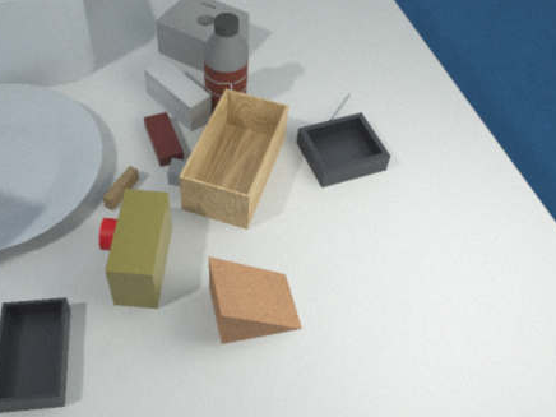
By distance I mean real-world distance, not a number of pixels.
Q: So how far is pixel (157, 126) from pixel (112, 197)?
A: ~12.3 centimeters.
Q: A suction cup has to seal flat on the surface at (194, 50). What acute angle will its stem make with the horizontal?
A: ~0 deg.
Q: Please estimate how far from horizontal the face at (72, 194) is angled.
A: ~23 deg.
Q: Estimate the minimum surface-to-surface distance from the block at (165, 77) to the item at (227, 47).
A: ~0.5 centimeters.
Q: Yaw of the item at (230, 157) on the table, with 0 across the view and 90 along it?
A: ~73 deg.
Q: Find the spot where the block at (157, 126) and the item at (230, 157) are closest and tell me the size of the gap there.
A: ~2.6 centimeters.
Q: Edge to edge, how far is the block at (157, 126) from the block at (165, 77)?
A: ~1.1 centimeters.
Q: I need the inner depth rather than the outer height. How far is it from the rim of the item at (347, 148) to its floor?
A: ~2.0 centimeters.
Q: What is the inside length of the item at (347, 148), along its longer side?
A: ~7.3 centimeters.
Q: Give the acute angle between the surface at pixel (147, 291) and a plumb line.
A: ~0 deg.
